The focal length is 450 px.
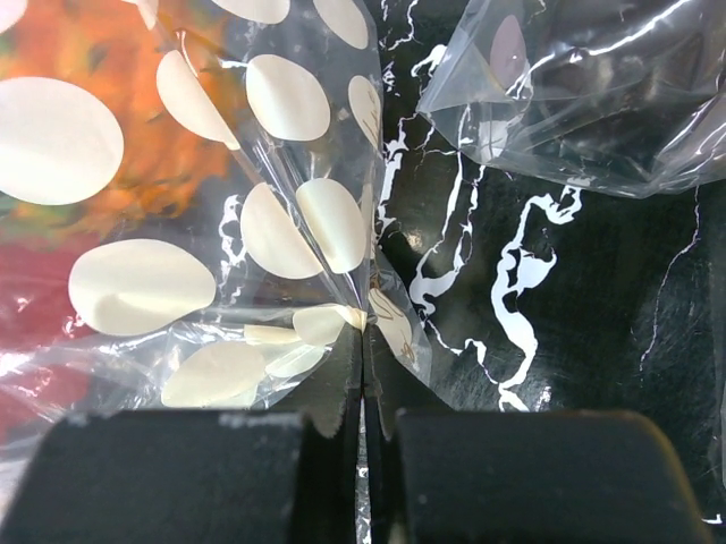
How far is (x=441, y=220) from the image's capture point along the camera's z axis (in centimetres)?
21.3

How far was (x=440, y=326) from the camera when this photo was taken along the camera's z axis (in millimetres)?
217

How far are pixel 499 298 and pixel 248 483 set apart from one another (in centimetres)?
18.6

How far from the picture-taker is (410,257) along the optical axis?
222 mm

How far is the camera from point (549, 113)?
0.428ft

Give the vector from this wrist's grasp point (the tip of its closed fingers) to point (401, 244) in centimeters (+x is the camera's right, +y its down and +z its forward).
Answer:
(1.9, -3.6, 7.4)

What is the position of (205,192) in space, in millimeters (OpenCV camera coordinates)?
(-53, -28, 145)

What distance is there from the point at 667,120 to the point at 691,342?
0.10m

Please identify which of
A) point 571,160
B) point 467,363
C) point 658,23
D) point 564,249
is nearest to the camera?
point 658,23

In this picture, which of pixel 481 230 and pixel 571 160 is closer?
pixel 571 160

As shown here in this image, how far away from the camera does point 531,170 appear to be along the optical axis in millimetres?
151

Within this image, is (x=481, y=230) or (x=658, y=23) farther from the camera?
(x=481, y=230)

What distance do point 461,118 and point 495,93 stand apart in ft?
0.06

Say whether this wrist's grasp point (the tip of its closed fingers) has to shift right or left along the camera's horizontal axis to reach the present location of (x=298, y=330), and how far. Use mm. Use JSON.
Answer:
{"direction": "left", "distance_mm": 20}

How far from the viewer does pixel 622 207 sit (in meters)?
0.18

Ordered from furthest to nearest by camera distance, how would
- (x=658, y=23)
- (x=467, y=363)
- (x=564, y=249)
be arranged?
1. (x=467, y=363)
2. (x=564, y=249)
3. (x=658, y=23)

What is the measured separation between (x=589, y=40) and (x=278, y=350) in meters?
0.12

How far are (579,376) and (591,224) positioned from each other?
0.07m

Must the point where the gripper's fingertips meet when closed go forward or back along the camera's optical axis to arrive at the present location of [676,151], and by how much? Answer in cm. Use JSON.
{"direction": "back", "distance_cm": 2.3}

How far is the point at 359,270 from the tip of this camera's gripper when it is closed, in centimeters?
2.2

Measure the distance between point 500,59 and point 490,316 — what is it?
0.11m

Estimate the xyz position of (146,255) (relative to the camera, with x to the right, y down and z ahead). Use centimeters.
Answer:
(-6.6, -0.6, 13.3)

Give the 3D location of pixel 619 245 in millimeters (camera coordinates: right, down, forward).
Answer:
(103, -13, 181)

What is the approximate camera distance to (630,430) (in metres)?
0.03

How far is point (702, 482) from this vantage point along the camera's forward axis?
173mm

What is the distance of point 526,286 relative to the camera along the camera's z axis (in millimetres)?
198

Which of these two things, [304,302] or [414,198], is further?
[414,198]
